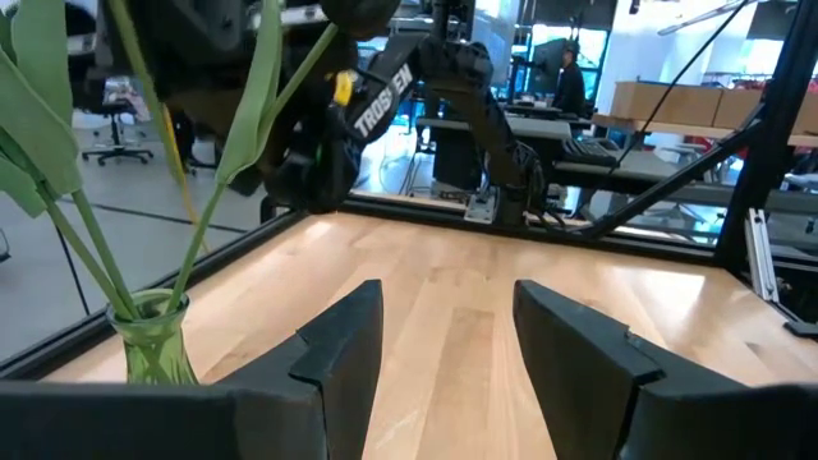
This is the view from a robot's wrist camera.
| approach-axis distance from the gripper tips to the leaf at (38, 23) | 2.9 in |
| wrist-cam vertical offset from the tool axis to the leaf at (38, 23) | 3.0 in up |
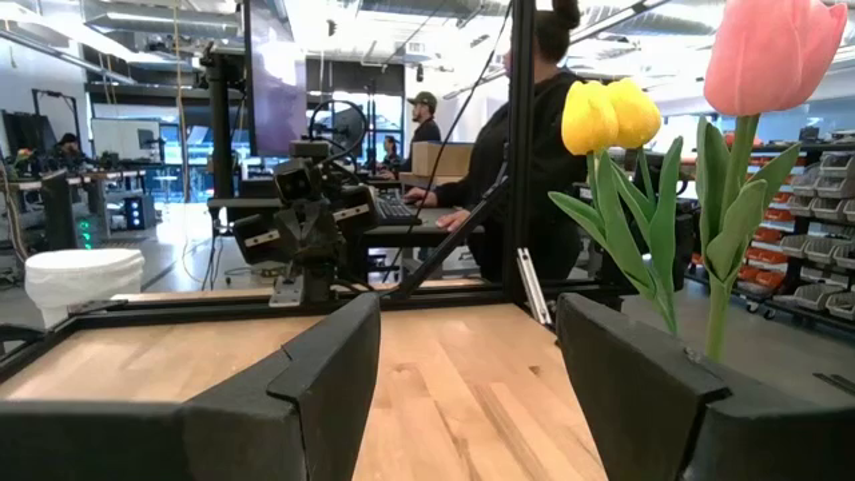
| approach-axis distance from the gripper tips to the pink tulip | 2.9 in |
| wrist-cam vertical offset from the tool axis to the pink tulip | 2.9 in up |
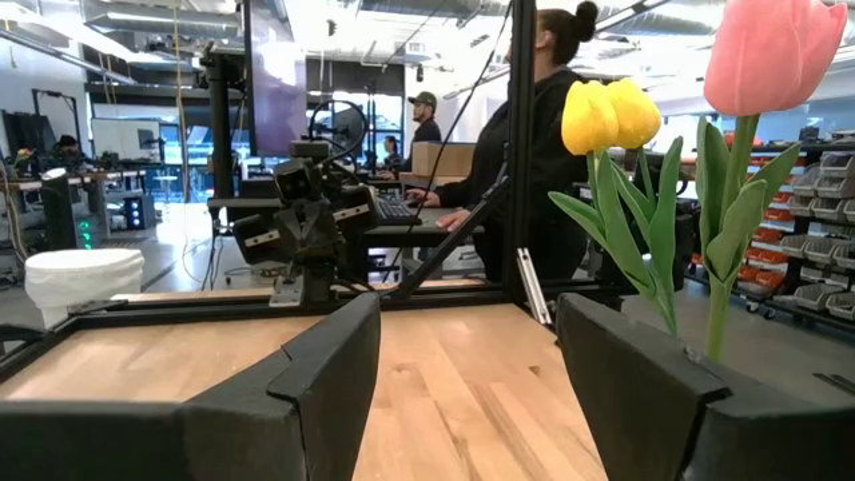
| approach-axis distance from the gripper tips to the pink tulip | 2.9 in |
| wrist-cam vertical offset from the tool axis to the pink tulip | 2.9 in up |
